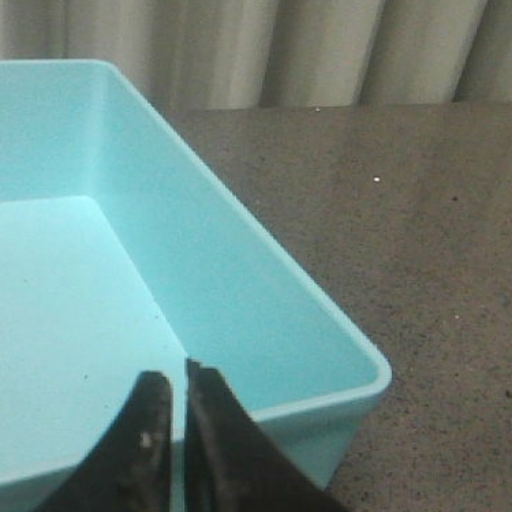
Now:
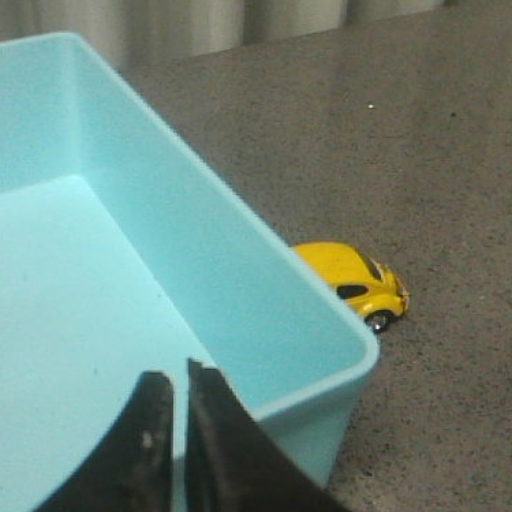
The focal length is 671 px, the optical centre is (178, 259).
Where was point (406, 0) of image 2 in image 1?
[417, 91]
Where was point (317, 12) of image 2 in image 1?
[332, 89]
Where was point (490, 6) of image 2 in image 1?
[496, 110]
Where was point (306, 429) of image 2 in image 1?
[303, 444]
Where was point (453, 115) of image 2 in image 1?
[454, 199]
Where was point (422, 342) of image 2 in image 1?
[410, 401]
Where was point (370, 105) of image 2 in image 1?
[376, 178]
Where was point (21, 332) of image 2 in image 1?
[12, 332]
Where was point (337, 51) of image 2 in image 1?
[349, 126]
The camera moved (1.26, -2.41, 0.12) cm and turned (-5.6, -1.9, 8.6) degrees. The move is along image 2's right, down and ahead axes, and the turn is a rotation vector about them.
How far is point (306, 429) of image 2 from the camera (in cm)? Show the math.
In image 1: (303, 444)
Lens distortion: small
With the camera's turn undone = (303, 444) rotated by (5.6, 1.9, -8.6) degrees = (344, 354)
Shift in y = 354 - 429 = -75 px
Pixels from centre = 354 - 259 = 95 px
Depth = (focal length * move down - pixels from centre * move ahead) / shift = (671 * (-2.41) - 95 * 0.12) / (-75) = (-1617.11 - 11.4) / (-75) = -1628.51 / (-75) = 21.7 cm
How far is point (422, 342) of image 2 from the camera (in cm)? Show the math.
In image 1: (410, 401)
Lens distortion: small
With the camera's turn undone = (410, 401) rotated by (5.6, 1.9, -8.6) degrees = (446, 298)
Shift in y = 298 - 342 = -44 px
Pixels from centre = 298 - 259 = 39 px
Depth = (focal length * move down - pixels from centre * move ahead) / shift = (671 * (-2.41) - 39 * 0.12) / (-44) = (-1617.11 - 4.68) / (-44) = -1621.79 / (-44) = 36.9 cm
